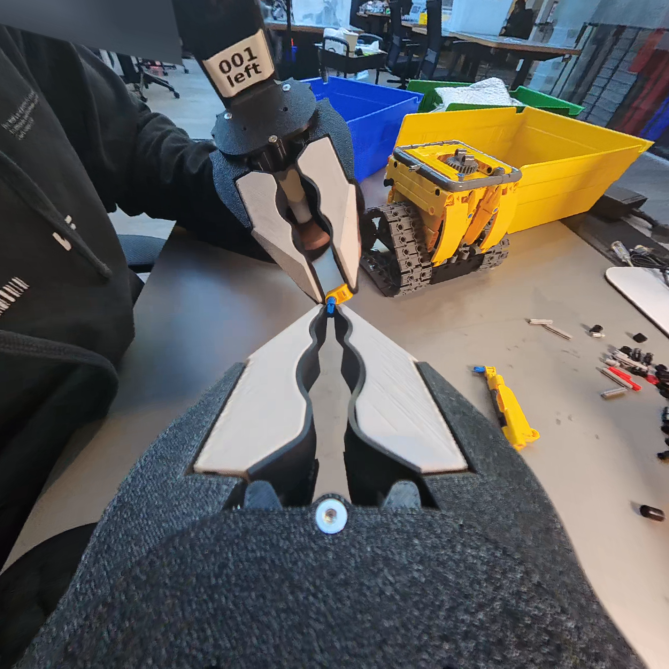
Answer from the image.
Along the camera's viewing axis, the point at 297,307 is 28.7 cm out.
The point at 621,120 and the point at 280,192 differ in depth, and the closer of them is the point at 280,192.
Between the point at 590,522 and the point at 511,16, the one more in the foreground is the point at 590,522.
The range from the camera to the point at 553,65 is 406.8 cm.
